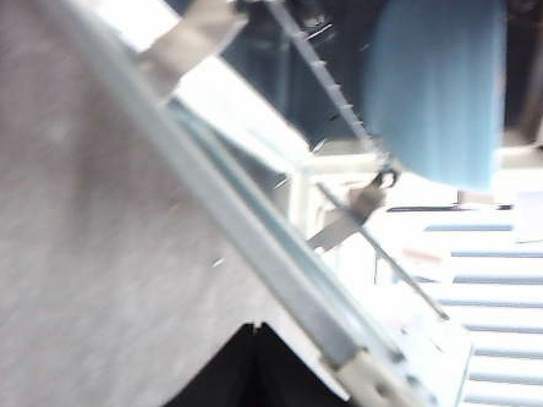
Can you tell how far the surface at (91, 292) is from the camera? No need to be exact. ~0.24m
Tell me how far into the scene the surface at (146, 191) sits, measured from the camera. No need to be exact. ~0.29m
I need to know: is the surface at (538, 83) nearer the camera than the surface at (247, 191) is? nope
